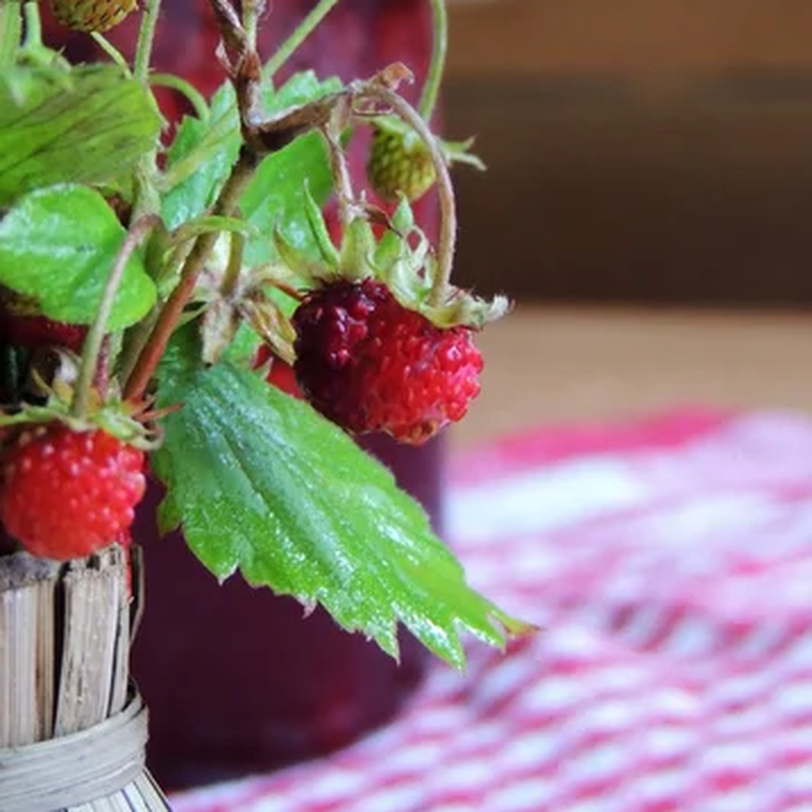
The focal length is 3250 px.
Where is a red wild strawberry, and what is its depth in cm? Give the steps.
Location: (382, 361)
Opposite edges: (293, 318), (468, 404)
Size in pixels = sqrt((468 - 293)^2 + (404 - 318)^2) = 195 px
True size: about 1.6 cm
Distance from the camera = focal length * true size / size in pixels = 3250 * 1.6 / 195 = 26.7 cm
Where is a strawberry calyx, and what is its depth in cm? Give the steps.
Location: (386, 264)
Opposite edges: (277, 230), (502, 314)
Size in pixels = sqrt((502 - 277)^2 + (314 - 230)^2) = 240 px
True size: about 2.0 cm
Distance from the camera = focal length * true size / size in pixels = 3250 * 2.0 / 240 = 27.1 cm
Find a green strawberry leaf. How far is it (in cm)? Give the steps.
Location: (305, 509)
Opposite edges: (159, 395), (504, 640)
Size in pixels = sqrt((504 - 159)^2 + (640 - 395)^2) = 423 px
True size: about 3.6 cm
Distance from the camera = focal length * true size / size in pixels = 3250 * 3.6 / 423 = 27.7 cm
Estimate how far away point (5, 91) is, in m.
0.251
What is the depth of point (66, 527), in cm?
24.2
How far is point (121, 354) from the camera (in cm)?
26.8
